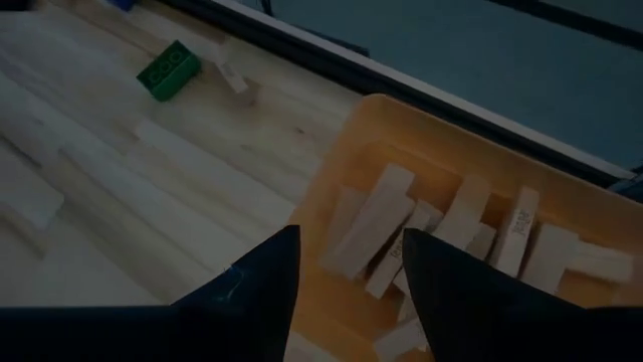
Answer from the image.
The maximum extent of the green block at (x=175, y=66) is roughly 0.061 metres.
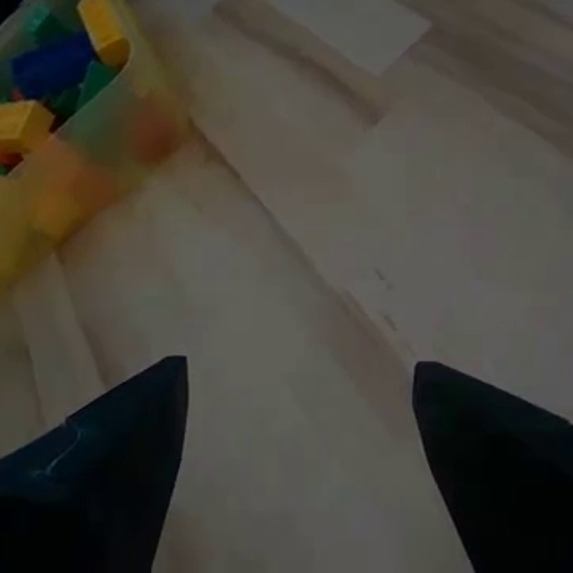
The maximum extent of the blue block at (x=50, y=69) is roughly 0.061 metres.
